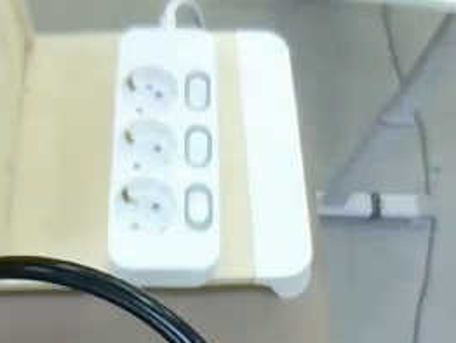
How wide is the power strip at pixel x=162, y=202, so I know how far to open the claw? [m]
0.067 meters

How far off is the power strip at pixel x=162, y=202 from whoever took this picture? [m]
0.386 meters

